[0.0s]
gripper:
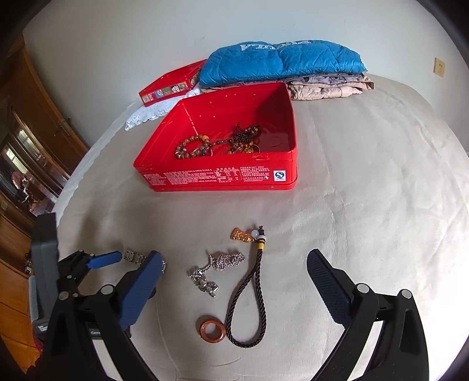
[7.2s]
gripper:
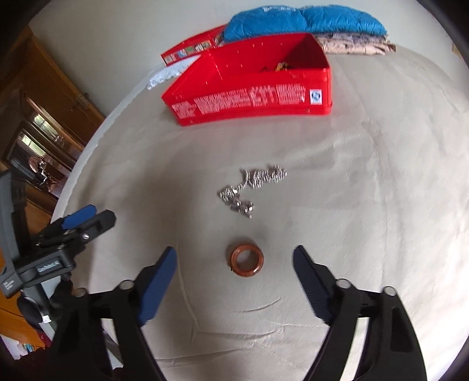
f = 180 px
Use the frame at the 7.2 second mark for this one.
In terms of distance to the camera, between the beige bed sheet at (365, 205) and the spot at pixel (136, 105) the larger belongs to the spot at pixel (136, 105).
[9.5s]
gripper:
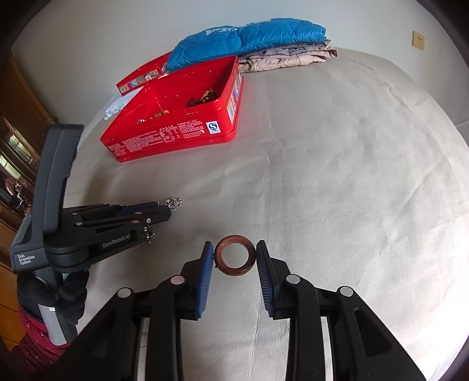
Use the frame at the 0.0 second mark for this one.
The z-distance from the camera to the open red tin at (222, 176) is 24 centimeters.
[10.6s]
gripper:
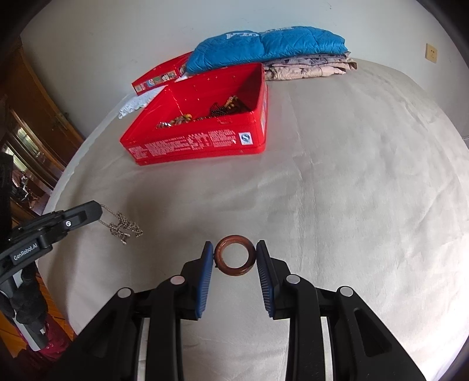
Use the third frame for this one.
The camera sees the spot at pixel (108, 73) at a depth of 64 centimeters.
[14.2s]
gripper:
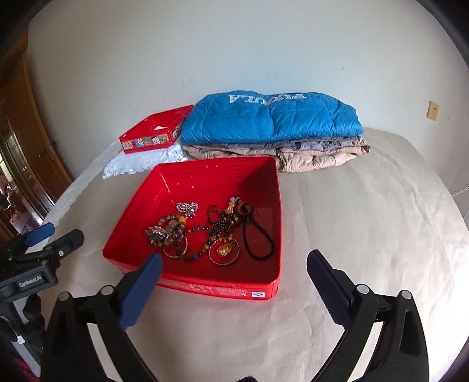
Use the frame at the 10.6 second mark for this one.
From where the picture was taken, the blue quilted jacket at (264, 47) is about 35 centimeters away.
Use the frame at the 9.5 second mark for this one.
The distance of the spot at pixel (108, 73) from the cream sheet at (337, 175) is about 117 centimeters.
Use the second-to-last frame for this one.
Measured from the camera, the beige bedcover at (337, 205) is 18 centimeters away.
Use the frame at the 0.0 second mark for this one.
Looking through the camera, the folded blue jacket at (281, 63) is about 35 centimeters away.
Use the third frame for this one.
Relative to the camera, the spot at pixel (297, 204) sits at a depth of 18 centimeters.
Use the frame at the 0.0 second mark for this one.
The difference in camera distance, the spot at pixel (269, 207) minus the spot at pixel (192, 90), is -24 centimeters.
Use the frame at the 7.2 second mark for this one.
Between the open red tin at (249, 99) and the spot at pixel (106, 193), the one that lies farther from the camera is the spot at pixel (106, 193).
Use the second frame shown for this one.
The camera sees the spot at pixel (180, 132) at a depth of 28 centimeters.
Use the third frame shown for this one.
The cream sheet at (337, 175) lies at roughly 18 centimeters from the camera.
